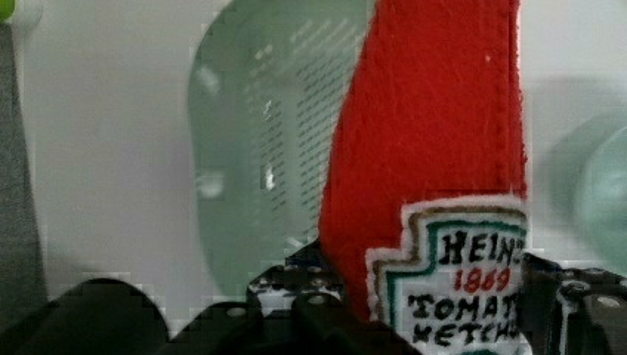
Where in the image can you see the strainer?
[274,148]

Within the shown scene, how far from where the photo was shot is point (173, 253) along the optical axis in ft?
1.159

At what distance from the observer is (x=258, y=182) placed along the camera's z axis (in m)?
0.357

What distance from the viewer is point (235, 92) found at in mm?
351

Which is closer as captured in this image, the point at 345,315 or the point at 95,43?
the point at 345,315

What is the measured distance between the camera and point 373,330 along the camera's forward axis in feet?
0.288

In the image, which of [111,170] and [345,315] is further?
[111,170]

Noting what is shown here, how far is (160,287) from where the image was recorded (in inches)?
13.78

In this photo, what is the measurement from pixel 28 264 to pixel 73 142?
95mm

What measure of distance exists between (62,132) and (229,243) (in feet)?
0.504

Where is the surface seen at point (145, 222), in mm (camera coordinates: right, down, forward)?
(-135, 39, 353)

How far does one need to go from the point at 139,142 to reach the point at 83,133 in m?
0.042

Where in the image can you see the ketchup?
[435,139]

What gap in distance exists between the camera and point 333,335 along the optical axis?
3.45 inches

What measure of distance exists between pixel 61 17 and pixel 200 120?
5.39 inches

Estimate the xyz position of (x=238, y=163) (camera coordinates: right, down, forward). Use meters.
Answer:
(-0.064, -0.007, 0.356)

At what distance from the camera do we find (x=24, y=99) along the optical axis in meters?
0.350

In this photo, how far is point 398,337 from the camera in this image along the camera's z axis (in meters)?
0.086
